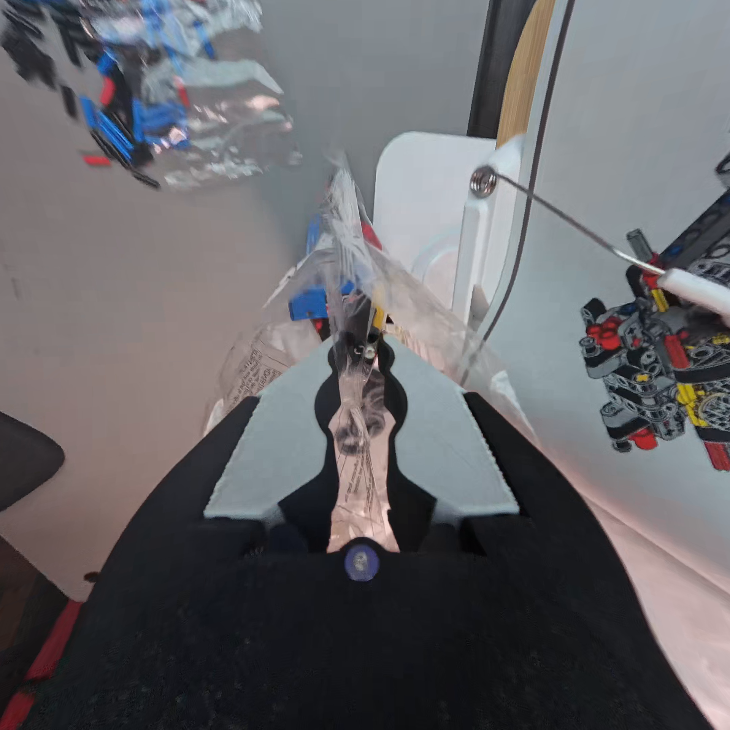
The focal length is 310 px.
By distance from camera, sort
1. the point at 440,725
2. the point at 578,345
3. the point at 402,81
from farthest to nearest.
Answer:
the point at 402,81
the point at 578,345
the point at 440,725

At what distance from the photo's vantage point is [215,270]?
0.280 m

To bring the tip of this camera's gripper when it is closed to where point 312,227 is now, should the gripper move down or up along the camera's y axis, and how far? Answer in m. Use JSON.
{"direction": "up", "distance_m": 0.103}

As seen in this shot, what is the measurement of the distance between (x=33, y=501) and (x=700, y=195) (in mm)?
649

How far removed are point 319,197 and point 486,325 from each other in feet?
0.634

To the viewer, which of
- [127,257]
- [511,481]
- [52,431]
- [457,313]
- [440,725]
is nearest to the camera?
[440,725]

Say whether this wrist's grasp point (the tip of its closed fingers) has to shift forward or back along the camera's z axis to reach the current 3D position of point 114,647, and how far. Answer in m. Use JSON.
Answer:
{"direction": "back", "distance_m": 0.108}

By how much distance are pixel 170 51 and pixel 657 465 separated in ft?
1.127

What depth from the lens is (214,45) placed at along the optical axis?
20.3cm

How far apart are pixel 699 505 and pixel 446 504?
93mm

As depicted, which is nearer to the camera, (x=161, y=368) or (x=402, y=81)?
(x=402, y=81)

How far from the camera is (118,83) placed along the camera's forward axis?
206 millimetres

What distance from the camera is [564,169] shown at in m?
0.110

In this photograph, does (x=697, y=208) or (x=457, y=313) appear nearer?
(x=697, y=208)

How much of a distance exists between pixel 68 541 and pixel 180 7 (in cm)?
63.3

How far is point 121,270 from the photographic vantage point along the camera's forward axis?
26.9 cm

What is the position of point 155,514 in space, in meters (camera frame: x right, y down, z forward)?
(-0.043, 0.031, 0.063)

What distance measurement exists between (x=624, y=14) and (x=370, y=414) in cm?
32.5

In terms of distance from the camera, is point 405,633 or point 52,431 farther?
point 52,431

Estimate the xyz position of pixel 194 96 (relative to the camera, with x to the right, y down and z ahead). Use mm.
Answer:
(-120, -189, 215)

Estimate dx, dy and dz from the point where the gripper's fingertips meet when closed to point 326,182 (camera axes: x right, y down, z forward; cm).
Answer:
(-3.3, -13.8, 10.3)

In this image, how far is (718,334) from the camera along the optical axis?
8.8cm

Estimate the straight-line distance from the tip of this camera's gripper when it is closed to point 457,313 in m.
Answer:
0.048

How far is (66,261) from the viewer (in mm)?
259

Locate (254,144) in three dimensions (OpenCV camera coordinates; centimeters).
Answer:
(-8.4, -16.9, 23.5)

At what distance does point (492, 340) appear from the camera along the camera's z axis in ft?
0.475

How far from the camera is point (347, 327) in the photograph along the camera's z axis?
0.131 metres
